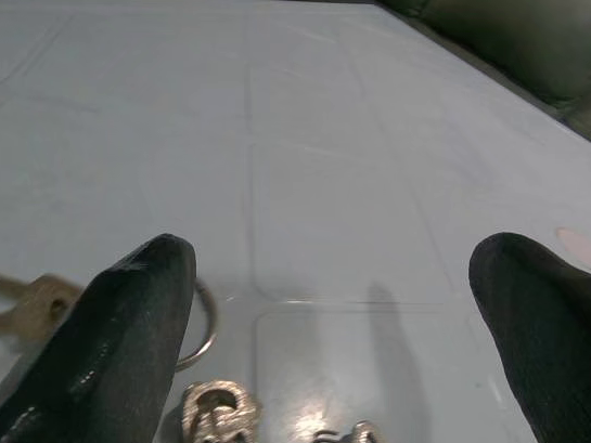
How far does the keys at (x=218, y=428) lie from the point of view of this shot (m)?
0.113
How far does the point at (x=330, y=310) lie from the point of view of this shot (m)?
0.169
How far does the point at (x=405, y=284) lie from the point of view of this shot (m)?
0.200
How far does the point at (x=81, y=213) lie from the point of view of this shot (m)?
0.157
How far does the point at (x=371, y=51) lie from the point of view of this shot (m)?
0.471
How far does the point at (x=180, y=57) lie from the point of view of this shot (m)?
0.277
